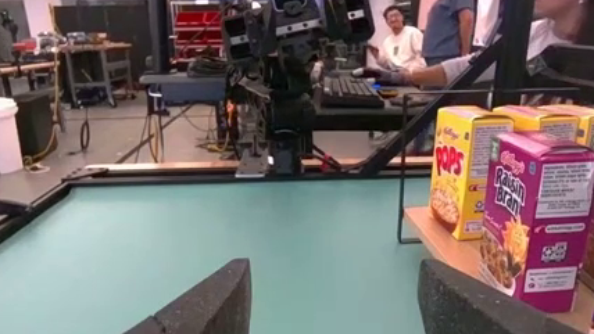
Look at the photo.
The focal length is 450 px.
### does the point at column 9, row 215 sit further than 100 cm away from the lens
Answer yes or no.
No

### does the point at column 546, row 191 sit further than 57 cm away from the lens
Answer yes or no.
No

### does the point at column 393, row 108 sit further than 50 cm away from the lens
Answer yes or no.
Yes

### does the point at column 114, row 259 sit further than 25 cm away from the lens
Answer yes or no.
Yes

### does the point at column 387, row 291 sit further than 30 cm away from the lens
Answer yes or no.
Yes

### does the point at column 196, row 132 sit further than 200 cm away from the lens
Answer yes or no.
Yes

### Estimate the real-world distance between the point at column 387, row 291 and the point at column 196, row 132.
467.7 cm

